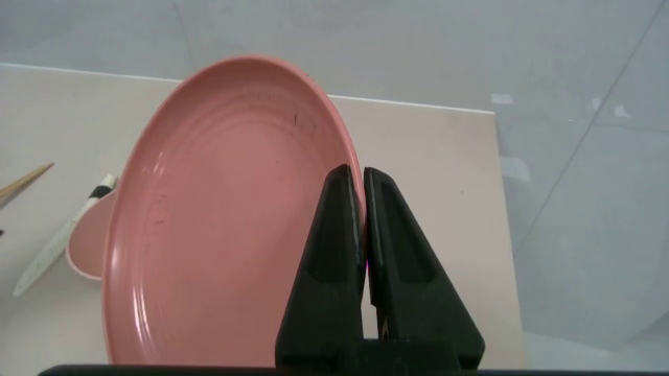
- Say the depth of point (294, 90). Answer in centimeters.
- around 15.2 cm
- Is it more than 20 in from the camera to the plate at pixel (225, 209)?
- no
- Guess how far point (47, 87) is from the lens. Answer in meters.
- around 0.796 m
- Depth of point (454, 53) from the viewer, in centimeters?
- around 56.3 cm
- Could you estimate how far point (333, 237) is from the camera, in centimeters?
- around 9.4 cm
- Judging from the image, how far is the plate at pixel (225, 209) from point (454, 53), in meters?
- around 0.519 m
